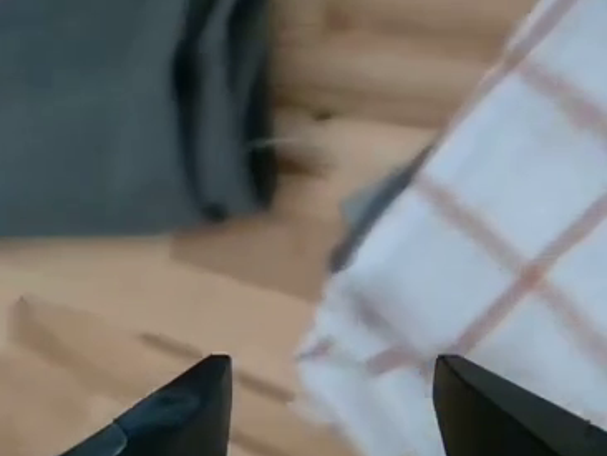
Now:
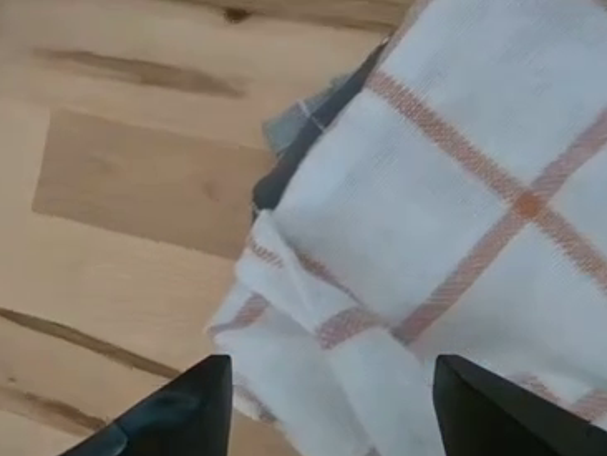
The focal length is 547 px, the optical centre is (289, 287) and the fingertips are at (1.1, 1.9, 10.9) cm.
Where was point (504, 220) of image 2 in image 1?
[513, 287]
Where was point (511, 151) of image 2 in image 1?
[518, 236]
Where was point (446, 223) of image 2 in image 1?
[469, 287]
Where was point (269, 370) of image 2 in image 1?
[337, 390]
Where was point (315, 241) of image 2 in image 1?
[373, 296]
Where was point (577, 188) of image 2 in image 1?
[567, 264]
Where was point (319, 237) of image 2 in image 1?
[375, 294]
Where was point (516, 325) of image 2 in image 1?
[520, 365]
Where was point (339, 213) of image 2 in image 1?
[390, 277]
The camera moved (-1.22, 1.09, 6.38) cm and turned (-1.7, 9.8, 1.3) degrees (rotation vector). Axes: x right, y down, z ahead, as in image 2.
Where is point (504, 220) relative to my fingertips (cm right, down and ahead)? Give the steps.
Same point in image 1: (513, 287)
Lens distortion: small
Corrected for the turn = (513, 287) rotated by (1.7, -9.8, -1.3) degrees = (410, 267)
Disparity in x = 410 - 504 = -94 px
Pixels from centre = 410 - 289 = 121 px
Depth = (focal length × move right - pixels from centre × move ahead) / disparity = (547 × (-1.22) - 121 × 6.38) / (-94) = (-667.34 - 771.98) / (-94) = -1439.32 / (-94) = 15.3 cm
Right of the camera = (x - centre x) × depth / focal length = (504 - 289) × 15.3 / 547 = 6.0 cm
Down from the camera = (y - centre y) × depth / focal length = (220 - 287) × 15.3 / 547 = -1.9 cm
From the fingertips = (right, down, depth) - fingertips = (6.0, -1.9, 15.3) - (1.1, 1.9, 10.9) = (4.9, -3.8, 4.4) cm
Would the fingertips close on that exact spot? no
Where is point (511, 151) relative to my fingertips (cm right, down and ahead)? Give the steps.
Same point in image 1: (518, 236)
Lens distortion: small
Corrected for the turn = (518, 236) rotated by (1.7, -9.8, -1.3) degrees = (414, 219)
Disparity in x = 414 - 511 = -97 px
Pixels from centre = 414 - 289 = 125 px
Depth = (focal length × move right - pixels from centre × move ahead) / disparity = (547 × (-1.22) - 125 × 6.38) / (-97) = (-667.34 - 797.5) / (-97) = -1464.84 / (-97) = 15.1 cm
Right of the camera = (x - centre x) × depth / focal length = (511 - 289) × 15.1 / 547 = 6.1 cm
Down from the camera = (y - centre y) × depth / focal length = (151 - 287) × 15.1 / 547 = -3.8 cm
From the fingertips = (right, down, depth) - fingertips = (6.1, -3.8, 15.1) - (1.1, 1.9, 10.9) = (5.0, -5.7, 4.2) cm
Would the fingertips close on that exact spot? no
